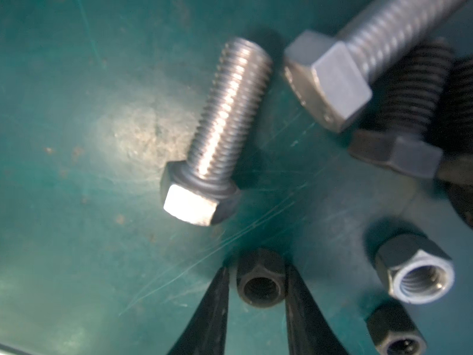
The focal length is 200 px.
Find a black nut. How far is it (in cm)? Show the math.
Location: (260, 274)
Edges: (261, 248), (261, 307)
Size in the image = 307 - 248 = 59 px
Physical size ~ 2.4 cm
Depth = focal length * physical size / size in the image = 200 * 2.4 / 59 = 8.1 cm
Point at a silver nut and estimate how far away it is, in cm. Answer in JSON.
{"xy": [414, 266], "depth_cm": 7.5}
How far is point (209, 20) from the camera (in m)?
0.061
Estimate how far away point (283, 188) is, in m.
0.079
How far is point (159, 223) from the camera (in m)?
0.087
